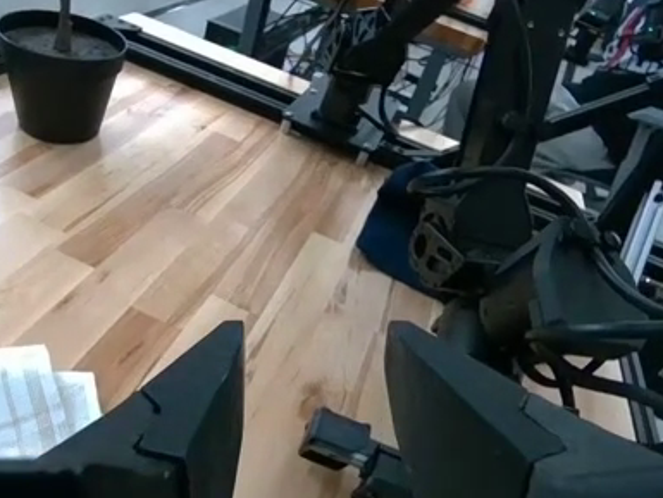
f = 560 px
How far off is the point at (193, 321) from whoever took this picture in inches? A rough figure will do. Leave out the unit.
17
Of the point at (166, 78) and the point at (248, 476), which is a longer way from the camera?
point at (166, 78)
Which is at less depth: the point at (469, 309) or the point at (154, 159)?
point at (469, 309)
